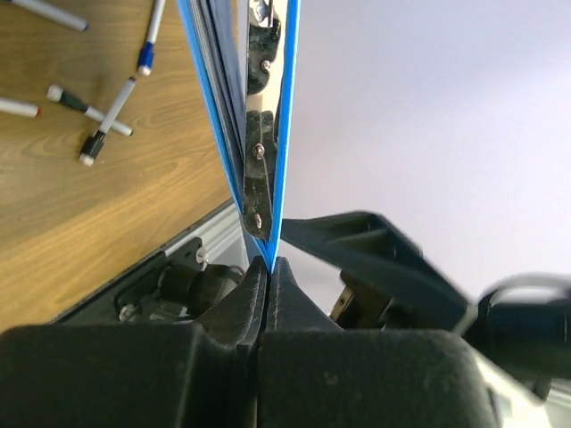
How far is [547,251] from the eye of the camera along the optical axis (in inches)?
24.93

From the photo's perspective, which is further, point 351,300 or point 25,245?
point 25,245

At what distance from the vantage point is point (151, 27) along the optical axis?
0.434 meters

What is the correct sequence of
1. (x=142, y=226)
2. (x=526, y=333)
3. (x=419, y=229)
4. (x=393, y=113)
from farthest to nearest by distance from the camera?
(x=419, y=229)
(x=393, y=113)
(x=142, y=226)
(x=526, y=333)

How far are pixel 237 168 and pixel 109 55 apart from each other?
0.371 meters

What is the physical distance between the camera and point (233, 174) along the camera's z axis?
0.120 m

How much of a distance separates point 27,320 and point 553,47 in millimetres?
774

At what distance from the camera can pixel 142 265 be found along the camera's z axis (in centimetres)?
51.4

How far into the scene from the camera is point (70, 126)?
365 mm

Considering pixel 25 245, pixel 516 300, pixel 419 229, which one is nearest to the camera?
pixel 516 300

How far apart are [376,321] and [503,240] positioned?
0.542 metres

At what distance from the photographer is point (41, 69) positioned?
1.073 ft

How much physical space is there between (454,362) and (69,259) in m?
0.454

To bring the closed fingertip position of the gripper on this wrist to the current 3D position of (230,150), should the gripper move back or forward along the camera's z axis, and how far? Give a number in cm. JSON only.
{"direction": "back", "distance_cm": 3.5}

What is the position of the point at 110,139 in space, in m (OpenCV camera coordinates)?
(-0.213, -0.095, 0.416)

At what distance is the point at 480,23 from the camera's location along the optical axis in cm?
53.5

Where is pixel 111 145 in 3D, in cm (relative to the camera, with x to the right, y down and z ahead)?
(-21.4, -8.8, 42.0)

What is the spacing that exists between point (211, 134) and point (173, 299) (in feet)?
0.942

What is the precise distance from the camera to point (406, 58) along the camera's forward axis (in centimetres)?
59.3

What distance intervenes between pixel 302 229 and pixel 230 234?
0.568m

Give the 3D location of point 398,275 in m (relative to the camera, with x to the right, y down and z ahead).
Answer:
(0.063, 0.033, 0.199)

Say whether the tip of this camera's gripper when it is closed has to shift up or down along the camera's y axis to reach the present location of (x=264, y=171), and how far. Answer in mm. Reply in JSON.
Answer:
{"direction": "up", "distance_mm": 34}

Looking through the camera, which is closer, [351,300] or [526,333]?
[526,333]

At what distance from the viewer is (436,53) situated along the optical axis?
57.3 cm

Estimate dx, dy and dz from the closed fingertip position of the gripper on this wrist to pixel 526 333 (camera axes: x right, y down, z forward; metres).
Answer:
(0.158, 0.054, 0.071)

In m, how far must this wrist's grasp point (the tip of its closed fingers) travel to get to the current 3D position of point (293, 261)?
0.720

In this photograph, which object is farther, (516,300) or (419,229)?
(419,229)
